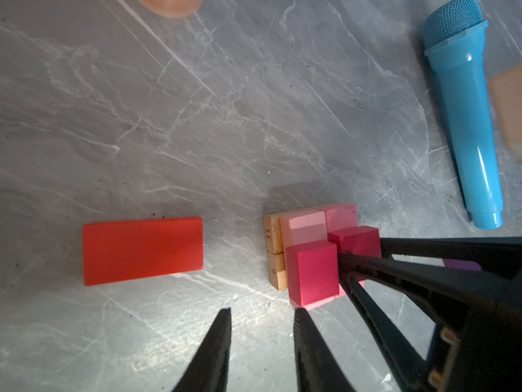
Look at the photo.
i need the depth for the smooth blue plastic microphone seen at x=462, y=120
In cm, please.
Close to 23.8 cm.
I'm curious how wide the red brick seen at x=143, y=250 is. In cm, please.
Roughly 3.0 cm.
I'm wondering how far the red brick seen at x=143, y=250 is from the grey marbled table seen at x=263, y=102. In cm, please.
That's roughly 12.5 cm.
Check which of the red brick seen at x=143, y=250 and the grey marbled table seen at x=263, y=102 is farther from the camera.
The grey marbled table, it's more distant.
